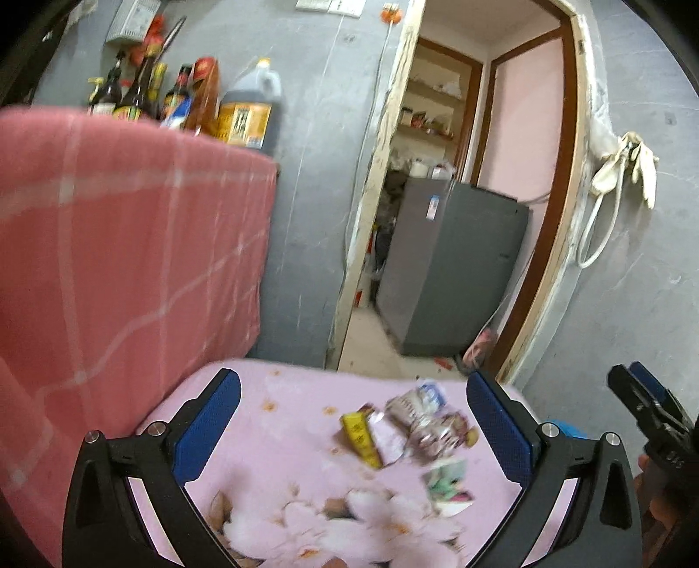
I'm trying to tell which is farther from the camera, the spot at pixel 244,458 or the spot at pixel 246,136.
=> the spot at pixel 246,136
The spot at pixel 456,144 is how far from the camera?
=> approximately 66 inches
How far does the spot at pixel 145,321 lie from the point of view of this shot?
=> approximately 6 inches
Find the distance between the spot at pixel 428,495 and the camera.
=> approximately 7 inches
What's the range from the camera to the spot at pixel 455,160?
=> approximately 67 inches
